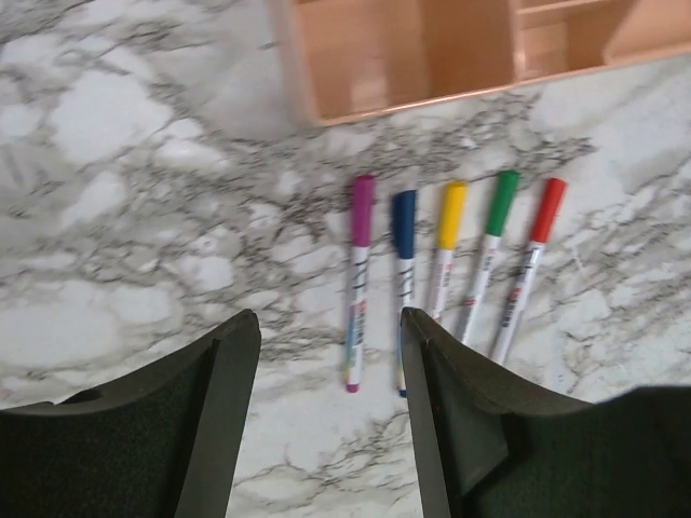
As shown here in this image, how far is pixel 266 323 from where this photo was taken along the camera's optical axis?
0.864 feet

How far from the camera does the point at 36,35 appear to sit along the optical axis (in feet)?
0.65

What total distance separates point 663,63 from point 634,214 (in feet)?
0.32

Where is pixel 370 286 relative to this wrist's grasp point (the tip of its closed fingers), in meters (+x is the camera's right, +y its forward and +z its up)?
(0.021, 0.122, 0.005)

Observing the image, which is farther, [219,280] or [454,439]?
[219,280]

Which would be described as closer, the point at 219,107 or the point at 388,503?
the point at 219,107

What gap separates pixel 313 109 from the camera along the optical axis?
151 mm

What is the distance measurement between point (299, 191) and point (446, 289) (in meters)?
0.11

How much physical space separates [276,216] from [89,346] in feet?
0.44

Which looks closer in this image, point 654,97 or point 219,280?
point 219,280

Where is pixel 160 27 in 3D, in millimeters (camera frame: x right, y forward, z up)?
(-94, 208, 118)

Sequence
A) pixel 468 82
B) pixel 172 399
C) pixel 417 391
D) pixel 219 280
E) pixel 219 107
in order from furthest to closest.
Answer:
1. pixel 219 280
2. pixel 219 107
3. pixel 468 82
4. pixel 417 391
5. pixel 172 399

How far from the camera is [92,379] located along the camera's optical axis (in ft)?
0.82

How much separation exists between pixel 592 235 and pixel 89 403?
0.31 metres

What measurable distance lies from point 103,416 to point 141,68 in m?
0.21

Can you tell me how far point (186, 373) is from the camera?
0.09 m

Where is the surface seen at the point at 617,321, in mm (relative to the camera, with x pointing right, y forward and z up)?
(205, 322, -43)

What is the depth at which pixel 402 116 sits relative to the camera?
24.5 centimetres

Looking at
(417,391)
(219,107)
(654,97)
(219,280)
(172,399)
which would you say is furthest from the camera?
(654,97)

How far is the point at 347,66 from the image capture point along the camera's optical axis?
0.23 meters

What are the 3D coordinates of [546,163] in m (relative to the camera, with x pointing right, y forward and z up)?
(0.128, 0.272, 0.065)

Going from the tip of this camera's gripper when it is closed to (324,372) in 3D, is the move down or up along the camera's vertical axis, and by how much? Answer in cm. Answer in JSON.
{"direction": "down", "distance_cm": 5.3}

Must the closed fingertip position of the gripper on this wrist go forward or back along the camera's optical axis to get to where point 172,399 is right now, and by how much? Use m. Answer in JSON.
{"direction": "back", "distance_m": 0.073}

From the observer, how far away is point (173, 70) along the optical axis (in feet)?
0.70

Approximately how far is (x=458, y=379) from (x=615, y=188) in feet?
0.89

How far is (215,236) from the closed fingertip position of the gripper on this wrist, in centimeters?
12.1

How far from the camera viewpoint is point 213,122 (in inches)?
8.88
